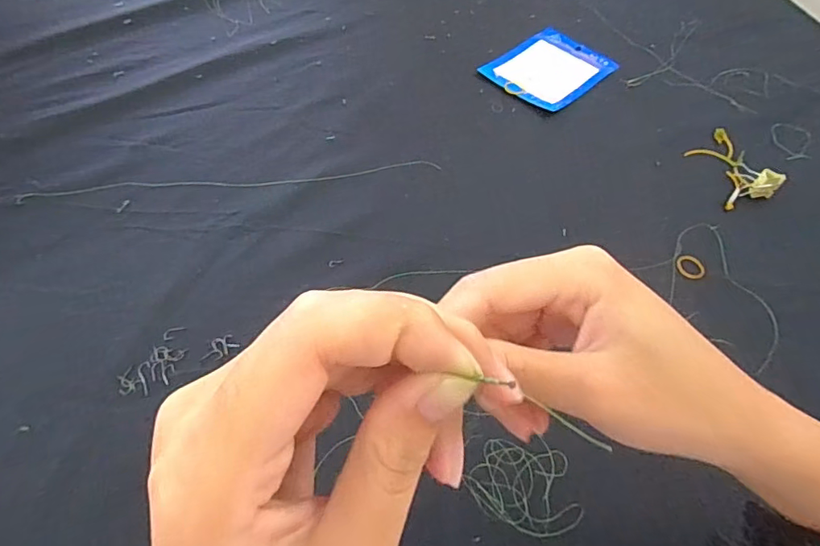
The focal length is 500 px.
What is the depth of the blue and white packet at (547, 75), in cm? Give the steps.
Edges: (478, 73), (617, 65)
True span ≈ 15.1 cm
Apparent span = √((617 - 478)² + (73 - 65)²) = 139 px
Distance = focal length · true span / apparent span = 500 · 15.1 / 139 = 54.3 cm
